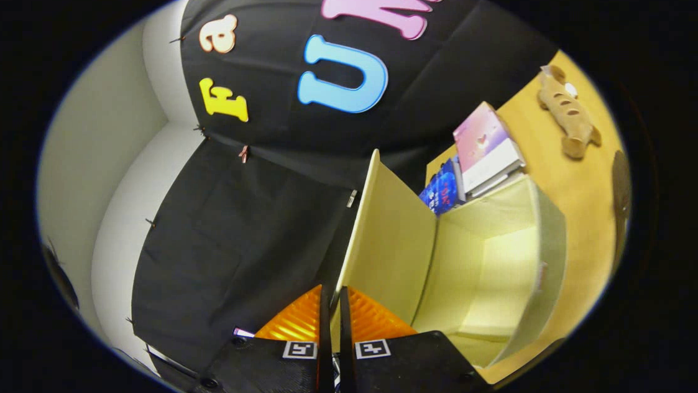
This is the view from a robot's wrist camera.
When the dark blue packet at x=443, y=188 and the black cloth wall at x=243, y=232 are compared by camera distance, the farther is the black cloth wall.
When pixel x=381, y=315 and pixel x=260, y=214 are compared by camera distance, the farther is pixel x=260, y=214.
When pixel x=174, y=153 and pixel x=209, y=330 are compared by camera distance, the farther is pixel x=174, y=153.
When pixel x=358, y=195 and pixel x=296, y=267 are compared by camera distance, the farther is pixel x=358, y=195.
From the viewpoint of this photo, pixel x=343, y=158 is 1018 mm away.
